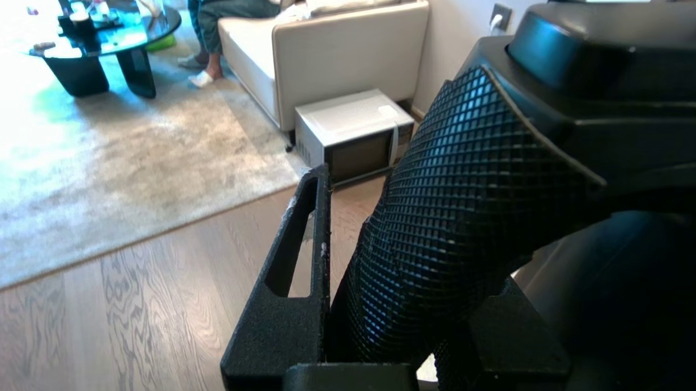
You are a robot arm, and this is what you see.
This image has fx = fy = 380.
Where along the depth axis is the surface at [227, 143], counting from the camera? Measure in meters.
1.99 m from the camera.
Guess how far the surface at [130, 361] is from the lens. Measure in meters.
Somewhere near 1.15 m.
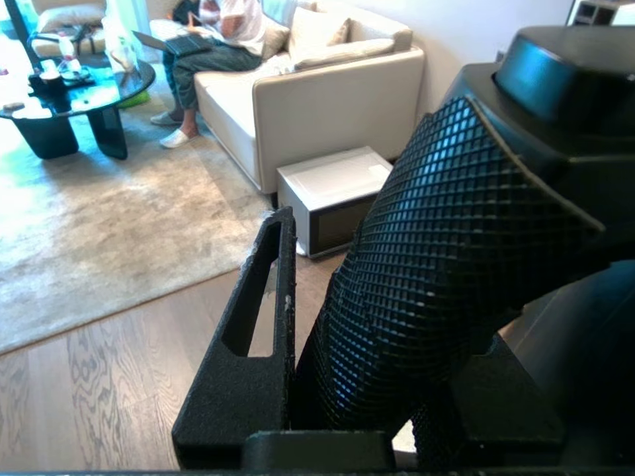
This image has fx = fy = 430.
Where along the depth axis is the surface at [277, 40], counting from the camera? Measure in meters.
2.27 m from the camera.
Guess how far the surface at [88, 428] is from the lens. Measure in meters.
Somewhere near 1.21 m.
